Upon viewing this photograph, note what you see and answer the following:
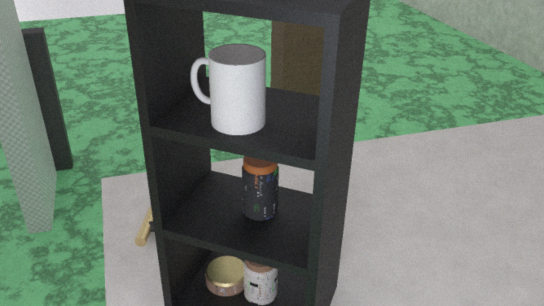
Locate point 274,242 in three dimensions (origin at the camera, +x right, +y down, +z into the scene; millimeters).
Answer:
(5, 149, 887)

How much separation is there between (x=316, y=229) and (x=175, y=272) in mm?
341

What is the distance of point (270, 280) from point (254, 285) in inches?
1.26

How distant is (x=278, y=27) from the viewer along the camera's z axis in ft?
7.189

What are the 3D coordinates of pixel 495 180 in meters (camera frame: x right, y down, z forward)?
(0.595, 0.073, 1.434)

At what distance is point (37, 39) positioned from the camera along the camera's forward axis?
249.7cm

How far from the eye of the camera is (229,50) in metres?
0.790

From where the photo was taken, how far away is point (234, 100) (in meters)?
0.750

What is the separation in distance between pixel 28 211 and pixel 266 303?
1.741m

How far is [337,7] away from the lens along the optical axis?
63.2 centimetres

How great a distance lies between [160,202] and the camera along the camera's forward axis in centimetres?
88.3

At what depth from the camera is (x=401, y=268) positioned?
1150 millimetres

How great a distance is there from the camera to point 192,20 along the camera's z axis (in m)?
0.860

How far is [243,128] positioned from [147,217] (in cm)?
55.5
